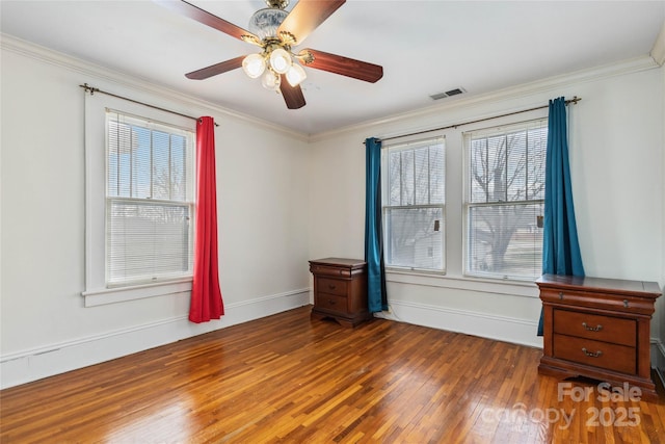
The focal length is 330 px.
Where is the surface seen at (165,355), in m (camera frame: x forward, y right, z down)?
(3.19, -1.61, 1.28)

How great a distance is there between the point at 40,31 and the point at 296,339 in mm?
3439

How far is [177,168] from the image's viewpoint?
11.9ft

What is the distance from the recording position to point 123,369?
2865mm

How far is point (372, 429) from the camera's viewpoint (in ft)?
6.57

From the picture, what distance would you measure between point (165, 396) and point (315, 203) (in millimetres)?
3352

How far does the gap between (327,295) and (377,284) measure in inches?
26.1

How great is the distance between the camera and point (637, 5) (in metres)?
2.16

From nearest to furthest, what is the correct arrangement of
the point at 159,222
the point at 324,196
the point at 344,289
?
the point at 159,222, the point at 344,289, the point at 324,196

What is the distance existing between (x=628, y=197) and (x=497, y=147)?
4.01ft

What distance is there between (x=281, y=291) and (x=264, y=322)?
644mm

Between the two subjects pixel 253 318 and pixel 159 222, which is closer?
pixel 159 222

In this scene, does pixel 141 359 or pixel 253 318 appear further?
pixel 253 318

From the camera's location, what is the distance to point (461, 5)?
7.05 ft

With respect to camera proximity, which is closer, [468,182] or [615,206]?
[615,206]

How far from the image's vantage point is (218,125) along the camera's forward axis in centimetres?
402

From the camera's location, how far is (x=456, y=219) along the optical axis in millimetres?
3863

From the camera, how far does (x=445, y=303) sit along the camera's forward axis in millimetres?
3955

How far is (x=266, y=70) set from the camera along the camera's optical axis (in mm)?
2229

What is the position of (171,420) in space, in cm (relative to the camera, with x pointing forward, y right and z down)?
(211, -102, 126)

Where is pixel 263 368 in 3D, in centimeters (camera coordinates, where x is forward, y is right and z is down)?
(289, -60, 128)

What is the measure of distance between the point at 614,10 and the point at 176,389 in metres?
4.09

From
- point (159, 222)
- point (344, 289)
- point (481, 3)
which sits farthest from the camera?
point (344, 289)
